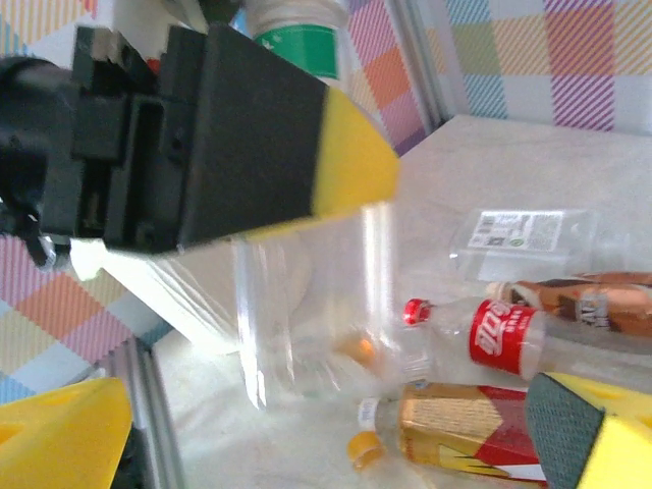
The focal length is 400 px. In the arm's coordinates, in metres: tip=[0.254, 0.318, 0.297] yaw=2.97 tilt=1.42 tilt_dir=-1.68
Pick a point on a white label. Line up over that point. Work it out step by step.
White label: at (520, 234)
Going straight down, the gripper lands: below the picture
Offset right in the picture ≈ 0.128 m
Offset up in the picture ≈ 0.293 m
Picture right, in the arm's axes = (cos(yaw), sin(yaw)) = (cos(2.97), sin(2.97)) = (-0.985, 0.171)
Picture up, in the arm's axes = (-sin(yaw), cos(yaw)) = (-0.171, -0.985)
Move = offset right · picture right + offset up · picture up = 0.128 · (-0.985, 0.171) + 0.293 · (-0.171, -0.985) = (-0.176, -0.267) m
New position = tip + move = (0.254, 0.318) + (-0.176, -0.267) = (0.078, 0.051) m
Distance to move = √((-0.176)² + (-0.267)²) = 0.320 m
Already lined up (within 0.02 m)? 0.320 ≥ 0.02, so no
